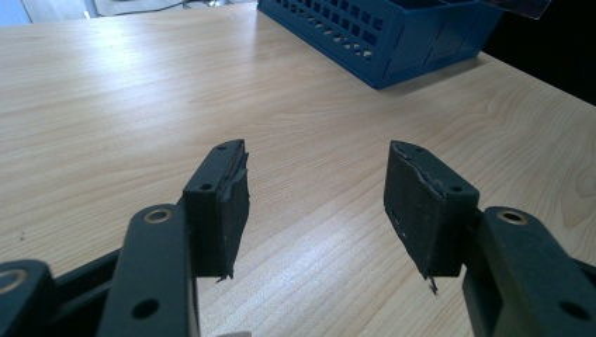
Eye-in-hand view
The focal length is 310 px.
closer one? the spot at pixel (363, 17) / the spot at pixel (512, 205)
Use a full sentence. In the comparison between the spot at pixel (363, 17) and the spot at pixel (512, 205), the closer to the camera is the spot at pixel (512, 205).
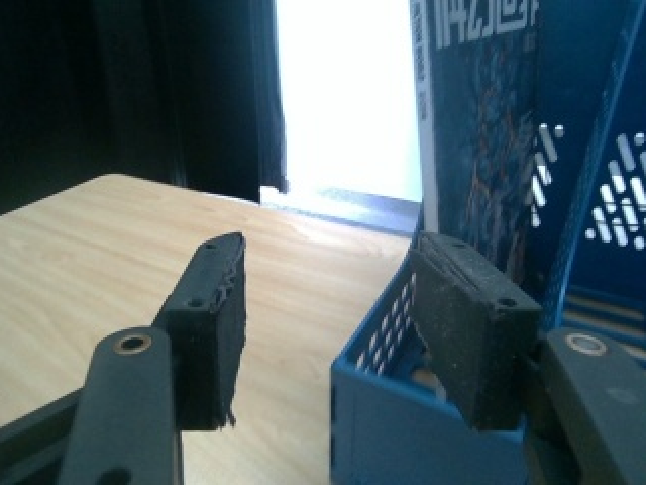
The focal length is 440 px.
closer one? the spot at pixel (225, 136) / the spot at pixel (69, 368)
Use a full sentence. In the comparison between the spot at pixel (225, 136) and the spot at pixel (69, 368), the closer to the camera is the spot at pixel (69, 368).
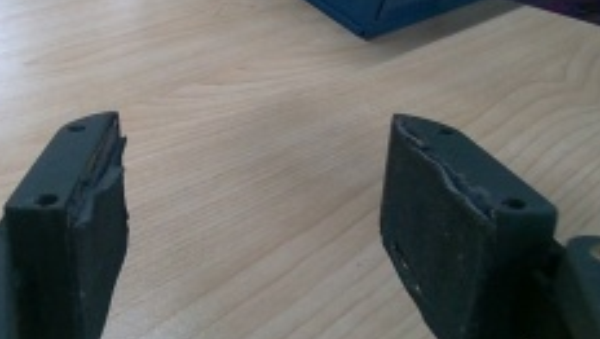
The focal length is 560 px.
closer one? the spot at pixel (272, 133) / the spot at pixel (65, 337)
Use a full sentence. In the comparison between the spot at pixel (272, 133) and the spot at pixel (65, 337), the closer to the camera is the spot at pixel (65, 337).
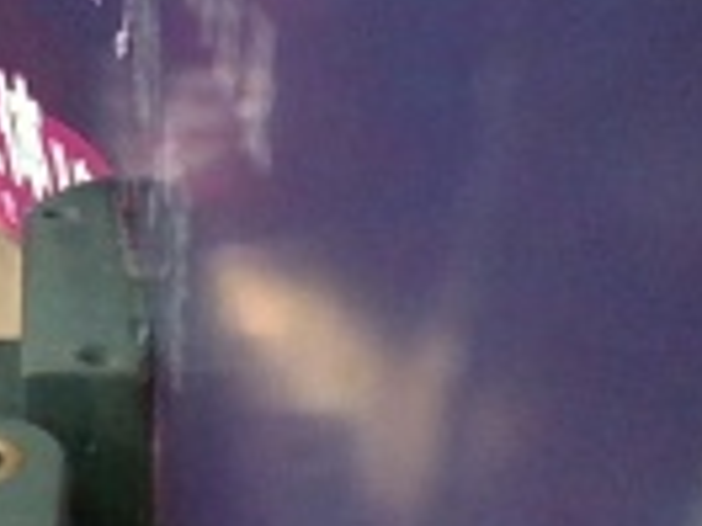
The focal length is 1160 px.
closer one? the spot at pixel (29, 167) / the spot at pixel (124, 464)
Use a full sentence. In the comparison between the spot at pixel (29, 167) and the spot at pixel (124, 464), the closer to the camera is the spot at pixel (124, 464).
